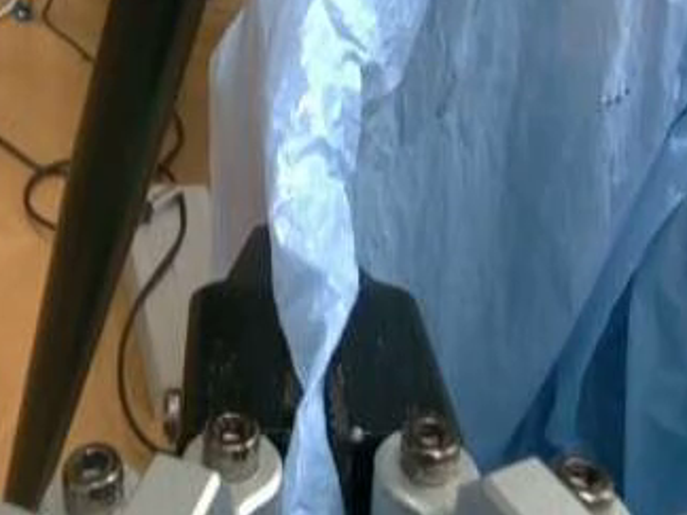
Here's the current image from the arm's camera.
straight-line distance the spot at pixel (x=56, y=412) to the spot at pixel (x=20, y=229) (inches) ... 17.9
the spot at pixel (x=671, y=73) depth (inches) ... 6.5
direct distance the spot at pixel (x=671, y=73)–the spot at pixel (x=346, y=28) (inches) ... 3.9
the spot at pixel (x=454, y=196) observed depth (inches) ... 6.8
